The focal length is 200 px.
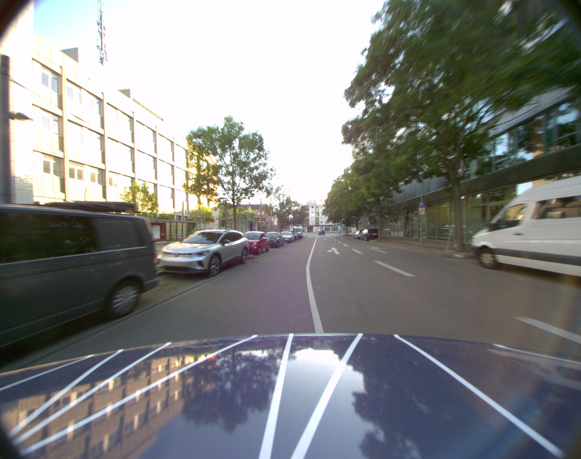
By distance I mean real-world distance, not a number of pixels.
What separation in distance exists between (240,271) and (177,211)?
39046 mm

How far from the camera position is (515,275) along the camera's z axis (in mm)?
6630

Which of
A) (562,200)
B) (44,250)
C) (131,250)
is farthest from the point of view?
(562,200)

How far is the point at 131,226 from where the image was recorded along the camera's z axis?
4.07 meters

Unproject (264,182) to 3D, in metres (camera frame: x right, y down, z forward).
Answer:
(-1.34, -2.46, 10.25)

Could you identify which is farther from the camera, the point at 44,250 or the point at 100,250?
the point at 100,250

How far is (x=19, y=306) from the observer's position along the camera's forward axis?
7.92 ft

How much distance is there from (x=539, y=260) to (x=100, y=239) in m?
9.76

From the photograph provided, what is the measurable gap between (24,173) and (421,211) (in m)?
33.9

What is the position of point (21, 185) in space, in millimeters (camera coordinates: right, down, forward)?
(-23444, -4001, 17708)

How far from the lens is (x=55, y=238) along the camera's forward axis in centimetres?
285

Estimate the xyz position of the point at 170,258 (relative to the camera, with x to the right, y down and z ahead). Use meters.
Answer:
(-3.82, 0.84, 6.45)

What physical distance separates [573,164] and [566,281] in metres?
6.64

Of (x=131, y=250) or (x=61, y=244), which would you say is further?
(x=131, y=250)

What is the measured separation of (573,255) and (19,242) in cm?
975

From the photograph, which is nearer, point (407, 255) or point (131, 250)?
point (131, 250)

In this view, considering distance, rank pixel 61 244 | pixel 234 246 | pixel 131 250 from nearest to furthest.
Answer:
pixel 61 244 < pixel 131 250 < pixel 234 246

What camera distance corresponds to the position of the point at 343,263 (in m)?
9.77

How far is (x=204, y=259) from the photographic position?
663cm

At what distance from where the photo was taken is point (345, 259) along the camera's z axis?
10.9 metres

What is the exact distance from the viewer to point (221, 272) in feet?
27.4

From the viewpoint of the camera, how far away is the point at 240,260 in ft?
30.4

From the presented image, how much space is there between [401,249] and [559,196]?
1018 cm
